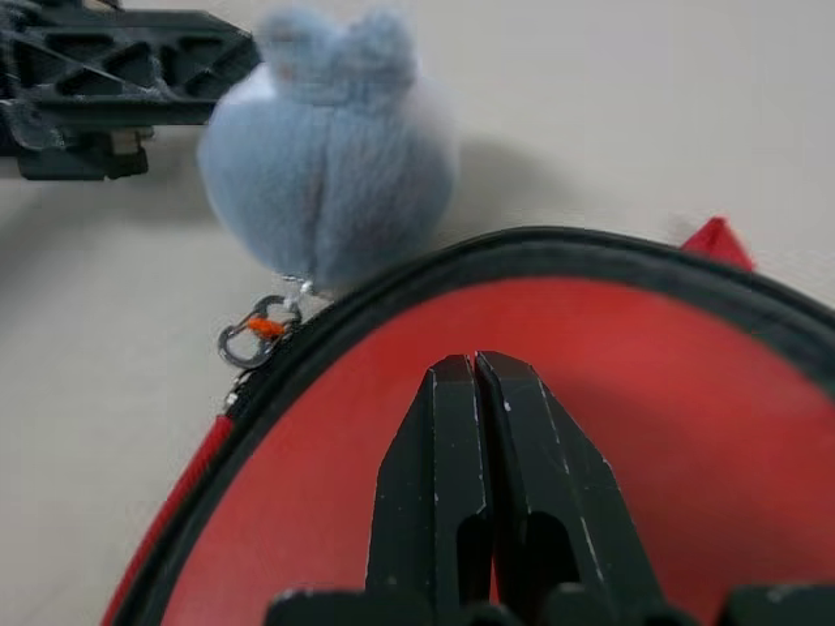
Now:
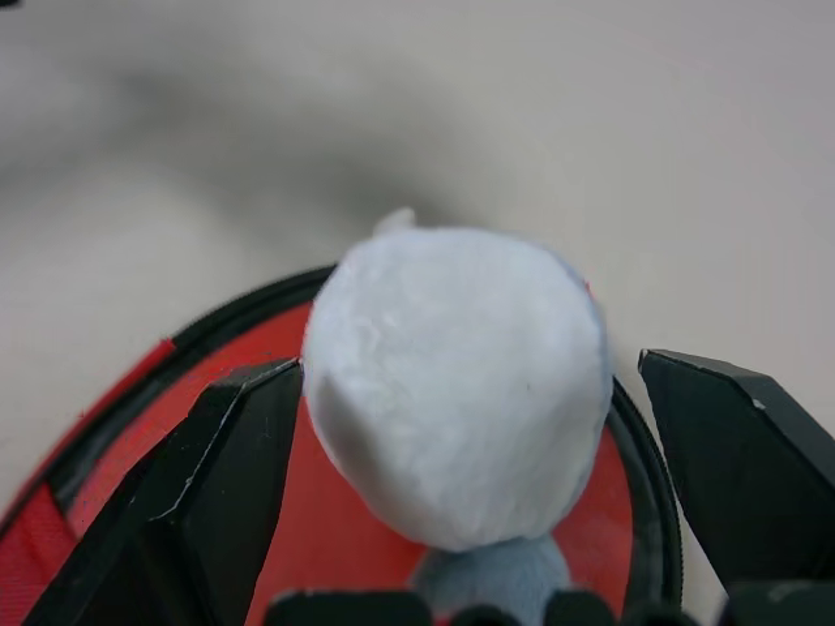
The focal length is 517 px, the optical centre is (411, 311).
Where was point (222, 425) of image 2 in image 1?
on the gripper
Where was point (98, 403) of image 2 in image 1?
[167, 515]
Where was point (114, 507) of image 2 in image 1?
on the gripper
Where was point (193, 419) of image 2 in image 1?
on the gripper
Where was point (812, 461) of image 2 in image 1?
on the gripper
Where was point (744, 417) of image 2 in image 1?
on the gripper
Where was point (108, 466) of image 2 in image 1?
[194, 596]
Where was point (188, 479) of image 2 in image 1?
on the gripper
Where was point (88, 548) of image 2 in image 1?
on the gripper
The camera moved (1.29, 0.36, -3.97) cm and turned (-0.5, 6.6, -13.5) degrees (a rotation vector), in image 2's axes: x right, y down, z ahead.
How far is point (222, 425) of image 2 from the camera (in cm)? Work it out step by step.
In image 1: it moves with the camera, so can't triangulate
Depth by eye ≈ 7.0 cm
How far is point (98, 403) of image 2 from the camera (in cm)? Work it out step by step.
In image 1: (167, 515)
Lens distortion: small
Corrected for the turn = (167, 515) rotated by (0.5, -6.6, 13.5) degrees = (46, 450)
Shift in x = 46 - 98 = -52 px
Pixels from centre = 46 - 411 = -365 px
Depth = (focal length · move right - pixels from centre · move ahead) / shift = (517 · 1.29 - (-365) · (-3.97)) / (-52) = (666.93 - 1449.05) / (-52) = -782.12 / (-52) = 15.0 cm
